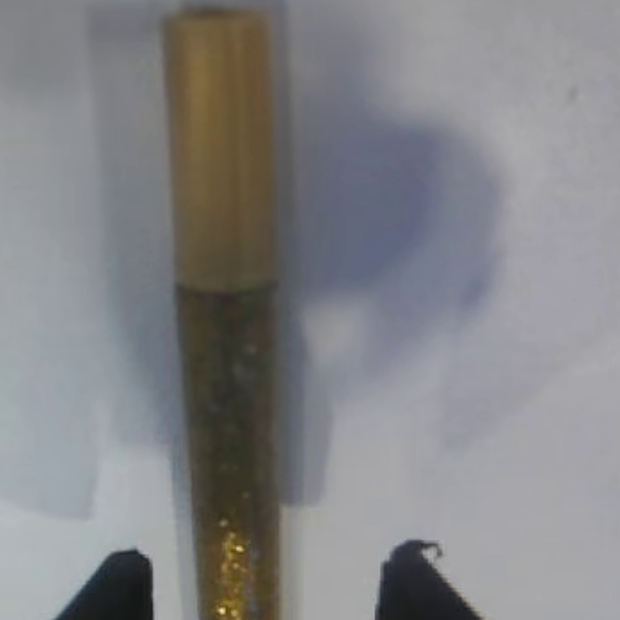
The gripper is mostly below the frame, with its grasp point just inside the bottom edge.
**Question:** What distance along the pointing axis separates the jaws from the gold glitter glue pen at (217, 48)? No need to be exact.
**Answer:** About 0.01 m.

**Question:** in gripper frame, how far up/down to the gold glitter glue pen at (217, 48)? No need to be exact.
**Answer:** Up 0.07 m.

